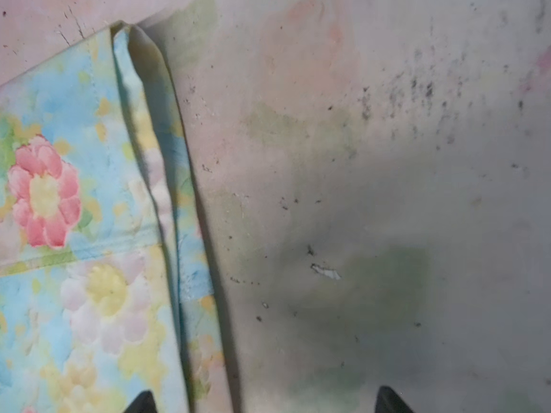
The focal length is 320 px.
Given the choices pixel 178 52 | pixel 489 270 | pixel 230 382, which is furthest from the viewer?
pixel 178 52

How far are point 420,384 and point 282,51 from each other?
0.134 meters

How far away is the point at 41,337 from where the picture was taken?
0.522 feet

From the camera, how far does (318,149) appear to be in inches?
5.27

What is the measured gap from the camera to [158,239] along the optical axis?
0.136m

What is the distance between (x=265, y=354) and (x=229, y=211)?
0.191 feet

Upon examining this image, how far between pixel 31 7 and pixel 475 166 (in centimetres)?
25.0

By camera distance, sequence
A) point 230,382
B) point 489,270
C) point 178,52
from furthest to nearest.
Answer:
1. point 178,52
2. point 230,382
3. point 489,270

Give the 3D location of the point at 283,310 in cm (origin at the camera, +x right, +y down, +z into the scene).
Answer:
(0.3, 4.0, 13.1)

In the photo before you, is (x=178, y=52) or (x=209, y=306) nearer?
(x=209, y=306)

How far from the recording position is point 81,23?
179mm

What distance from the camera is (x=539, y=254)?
4.31 inches

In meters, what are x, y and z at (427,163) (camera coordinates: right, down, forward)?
(0.056, -0.015, 0.122)

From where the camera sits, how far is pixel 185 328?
0.137 metres

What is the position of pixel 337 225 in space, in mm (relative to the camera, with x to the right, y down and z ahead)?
(24, 7, 128)

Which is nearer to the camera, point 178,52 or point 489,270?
point 489,270

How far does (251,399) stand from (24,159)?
0.152 m

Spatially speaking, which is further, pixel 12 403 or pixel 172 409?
pixel 12 403

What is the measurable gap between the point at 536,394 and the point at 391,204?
0.072m

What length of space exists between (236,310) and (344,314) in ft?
0.147

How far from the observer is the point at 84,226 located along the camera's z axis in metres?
0.148

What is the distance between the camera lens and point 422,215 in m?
0.121

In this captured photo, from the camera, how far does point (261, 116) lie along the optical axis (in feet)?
0.467
